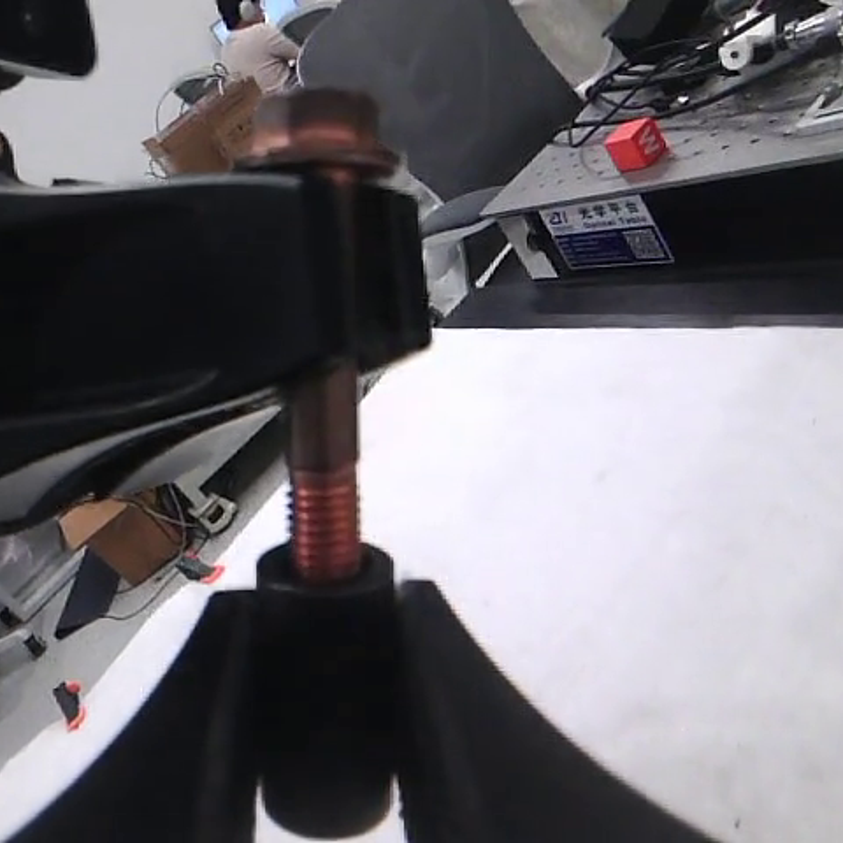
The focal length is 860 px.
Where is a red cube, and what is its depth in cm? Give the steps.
Location: (636, 139)
Edges: (625, 124), (647, 168)
Size in pixels = √((647 − 625)² + (168 − 124)²) = 49 px
True size ≈ 3.9 cm
Depth = focal length × true size / size in pixels = 860 × 3.9 / 49 = 68.4 cm
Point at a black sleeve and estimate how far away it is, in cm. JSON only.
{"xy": [322, 694], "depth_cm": 10.0}
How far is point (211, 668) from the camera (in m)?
0.093
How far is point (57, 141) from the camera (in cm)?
328.3
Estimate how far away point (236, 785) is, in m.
0.083
